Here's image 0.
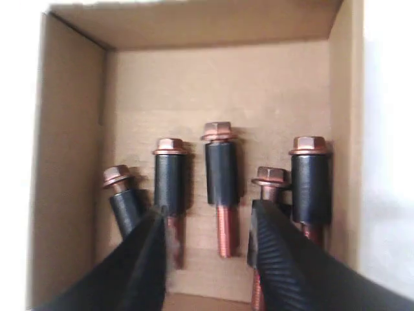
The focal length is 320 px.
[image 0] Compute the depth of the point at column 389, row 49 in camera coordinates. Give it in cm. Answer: 22.0
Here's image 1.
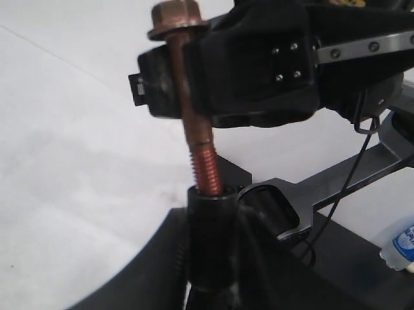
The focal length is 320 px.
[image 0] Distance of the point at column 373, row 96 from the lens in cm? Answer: 21.7
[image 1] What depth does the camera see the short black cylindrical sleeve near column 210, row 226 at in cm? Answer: 10.1
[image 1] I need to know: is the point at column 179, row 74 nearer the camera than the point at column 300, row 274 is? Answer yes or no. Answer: No
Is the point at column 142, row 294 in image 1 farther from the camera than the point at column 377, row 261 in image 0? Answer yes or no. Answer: No
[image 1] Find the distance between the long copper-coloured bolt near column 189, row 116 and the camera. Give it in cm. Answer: 10.4
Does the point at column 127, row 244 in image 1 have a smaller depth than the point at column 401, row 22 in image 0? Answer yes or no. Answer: No
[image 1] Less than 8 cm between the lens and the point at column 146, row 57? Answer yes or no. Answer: No
